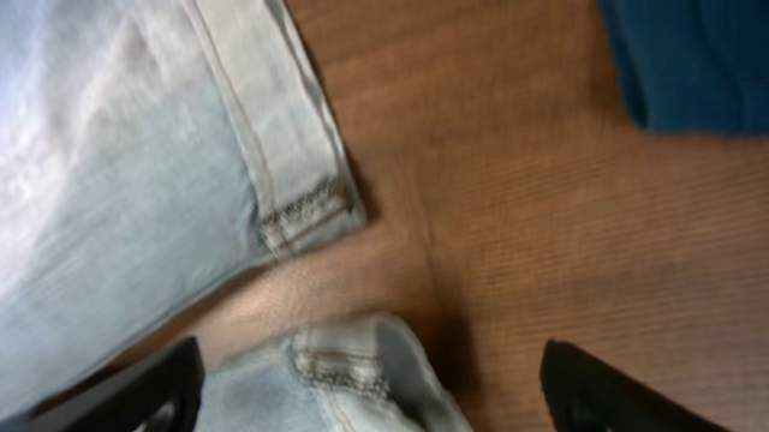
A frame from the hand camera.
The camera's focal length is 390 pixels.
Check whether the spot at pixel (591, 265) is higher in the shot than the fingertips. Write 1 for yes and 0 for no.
1
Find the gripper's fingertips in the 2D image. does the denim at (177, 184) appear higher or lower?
Higher
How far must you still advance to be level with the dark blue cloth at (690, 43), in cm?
4.4 cm
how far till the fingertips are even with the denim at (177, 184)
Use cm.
8.4 cm
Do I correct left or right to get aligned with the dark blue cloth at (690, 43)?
Right
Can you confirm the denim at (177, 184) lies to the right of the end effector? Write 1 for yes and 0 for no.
0
